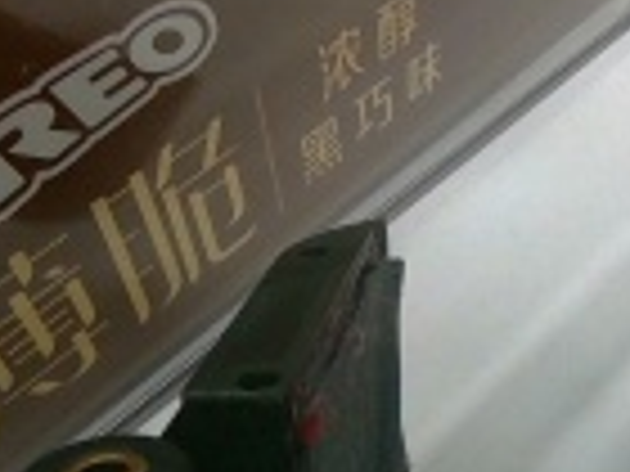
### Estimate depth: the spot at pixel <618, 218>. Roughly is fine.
138 mm, roughly.

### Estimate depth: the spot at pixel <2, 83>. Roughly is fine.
85 mm, roughly.

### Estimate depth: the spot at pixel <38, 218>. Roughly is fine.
95 mm, roughly.

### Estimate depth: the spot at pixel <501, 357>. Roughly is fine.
127 mm, roughly.

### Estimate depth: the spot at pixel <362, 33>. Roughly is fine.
113 mm, roughly.

